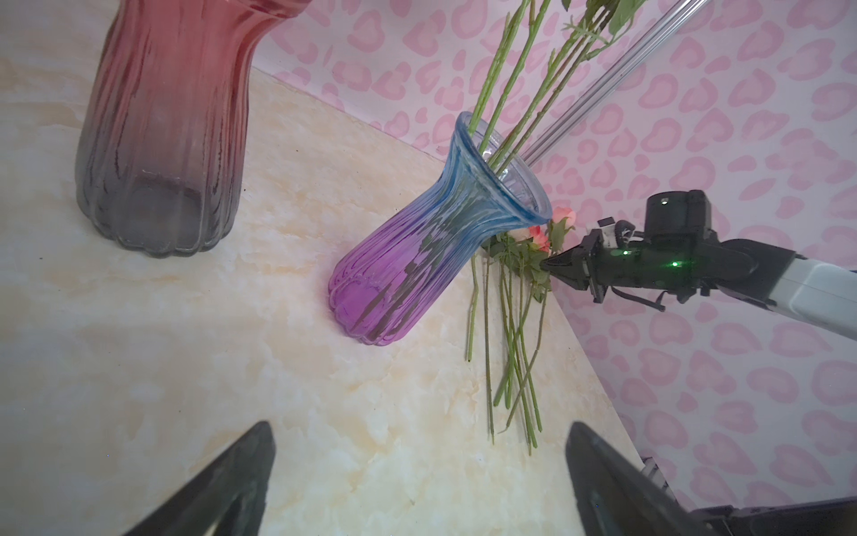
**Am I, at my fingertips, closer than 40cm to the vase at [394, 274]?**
yes

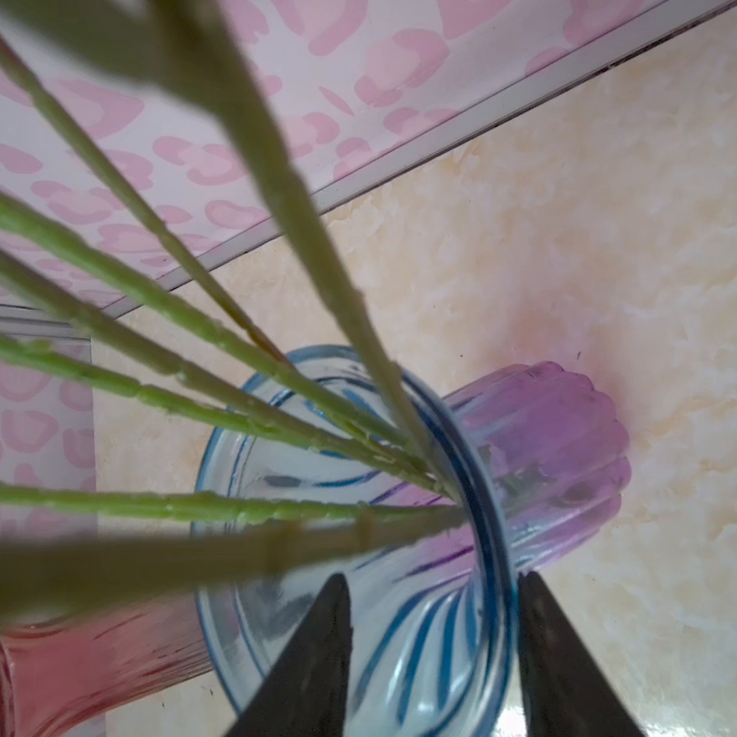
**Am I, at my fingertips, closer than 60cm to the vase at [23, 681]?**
yes

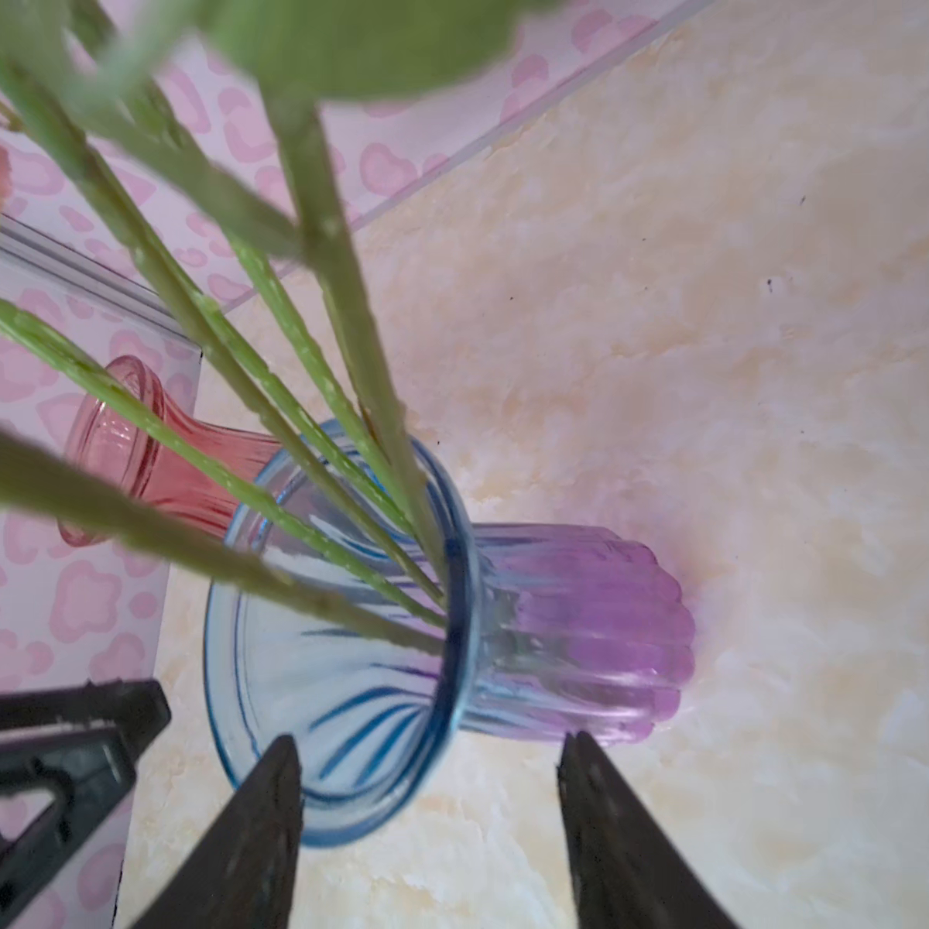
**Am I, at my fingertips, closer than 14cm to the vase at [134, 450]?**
no

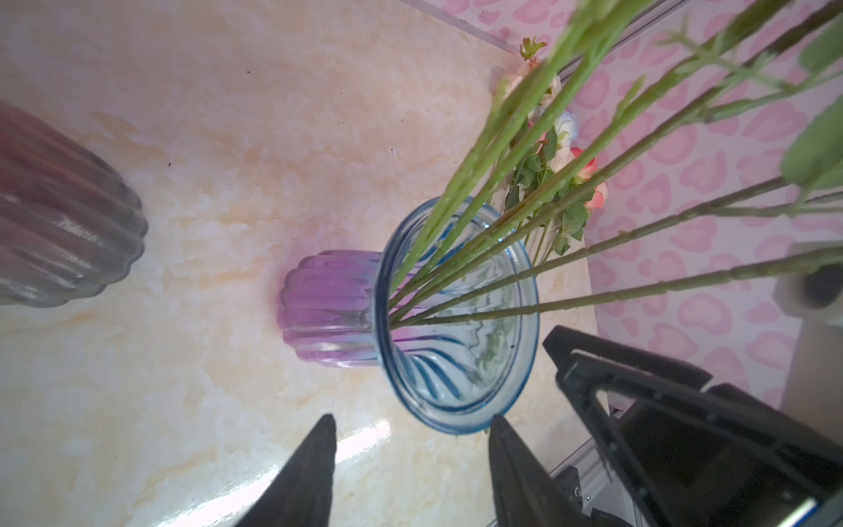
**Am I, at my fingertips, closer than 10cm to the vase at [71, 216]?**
no

